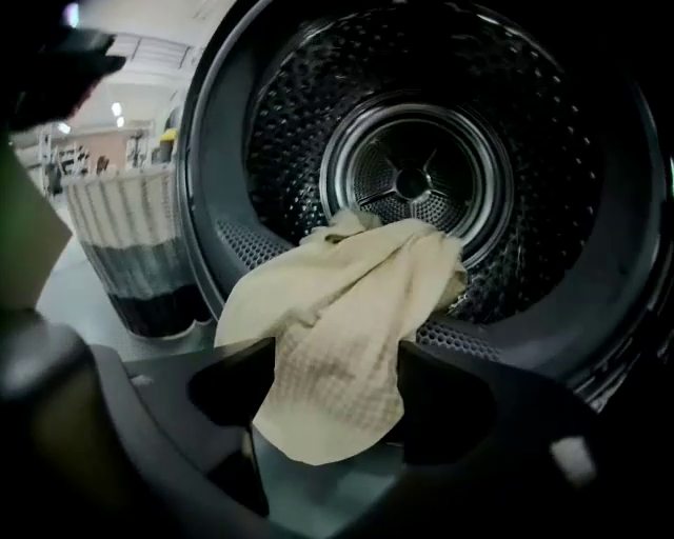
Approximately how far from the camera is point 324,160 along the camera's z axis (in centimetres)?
46.0

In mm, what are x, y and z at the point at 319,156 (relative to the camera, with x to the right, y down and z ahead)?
(-41, -335, 439)

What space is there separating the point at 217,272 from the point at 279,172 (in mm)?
290

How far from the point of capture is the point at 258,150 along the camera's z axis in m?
0.27

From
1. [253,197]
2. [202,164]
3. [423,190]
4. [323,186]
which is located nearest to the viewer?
[202,164]

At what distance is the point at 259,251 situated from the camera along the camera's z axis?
15.7 cm

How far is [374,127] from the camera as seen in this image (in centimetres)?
39.6

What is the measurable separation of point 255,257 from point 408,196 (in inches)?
18.13

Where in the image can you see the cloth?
(348, 304)

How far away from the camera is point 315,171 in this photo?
45.9cm

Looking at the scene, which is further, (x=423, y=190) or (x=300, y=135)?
(x=423, y=190)

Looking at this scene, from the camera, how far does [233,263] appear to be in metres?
0.15

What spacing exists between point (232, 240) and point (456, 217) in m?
0.54

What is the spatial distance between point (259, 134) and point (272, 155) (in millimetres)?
56

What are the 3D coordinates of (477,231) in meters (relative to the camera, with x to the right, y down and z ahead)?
(0.409, -0.094, 0.354)

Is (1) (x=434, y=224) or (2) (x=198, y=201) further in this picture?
(1) (x=434, y=224)

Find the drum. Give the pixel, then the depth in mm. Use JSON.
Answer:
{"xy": [412, 178], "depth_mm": 412}

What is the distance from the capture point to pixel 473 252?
37.0 cm

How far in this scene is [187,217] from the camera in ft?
0.52
